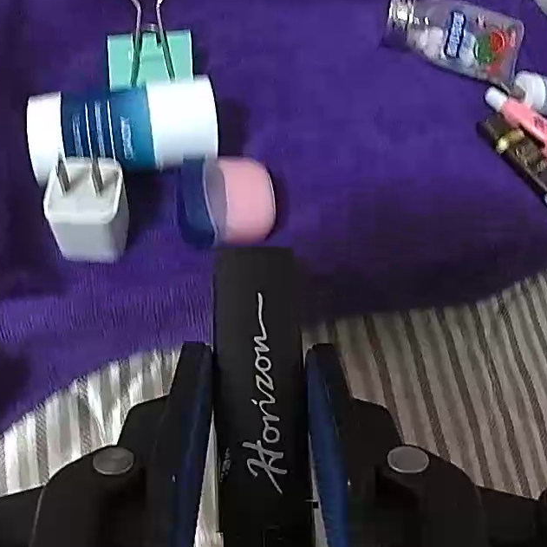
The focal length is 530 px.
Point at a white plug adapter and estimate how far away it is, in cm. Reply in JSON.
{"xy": [85, 210], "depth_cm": 17.7}
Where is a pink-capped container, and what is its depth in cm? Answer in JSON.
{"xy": [235, 201], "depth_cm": 19.8}
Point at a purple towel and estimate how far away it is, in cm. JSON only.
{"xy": [335, 108], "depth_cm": 25.6}
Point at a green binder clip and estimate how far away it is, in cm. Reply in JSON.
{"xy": [150, 52], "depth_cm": 24.3}
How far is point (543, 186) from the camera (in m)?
0.236
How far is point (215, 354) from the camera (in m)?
0.118
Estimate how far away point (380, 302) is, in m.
0.190
